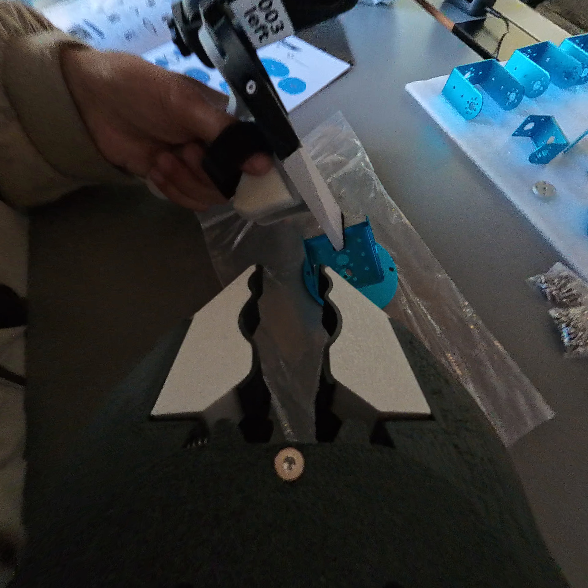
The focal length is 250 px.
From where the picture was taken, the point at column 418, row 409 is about 0.063 metres away.
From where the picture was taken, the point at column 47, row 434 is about 0.159 metres away.
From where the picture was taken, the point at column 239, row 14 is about 0.160 metres away.
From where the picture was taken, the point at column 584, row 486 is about 0.157 metres away.
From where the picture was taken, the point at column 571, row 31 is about 1.972 metres away.
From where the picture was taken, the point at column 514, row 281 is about 0.213 metres away.
